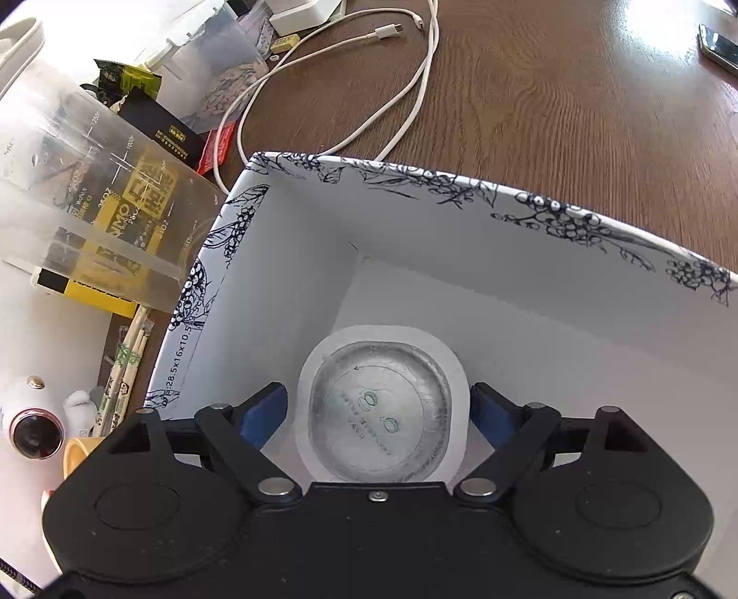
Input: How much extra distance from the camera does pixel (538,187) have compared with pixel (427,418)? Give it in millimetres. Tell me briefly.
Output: About 43 mm.
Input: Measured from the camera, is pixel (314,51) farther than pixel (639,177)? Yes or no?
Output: yes
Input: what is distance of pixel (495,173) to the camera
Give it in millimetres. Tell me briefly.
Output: That's 174 mm.
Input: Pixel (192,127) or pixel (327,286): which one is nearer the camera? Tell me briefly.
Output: Pixel (327,286) is closest.
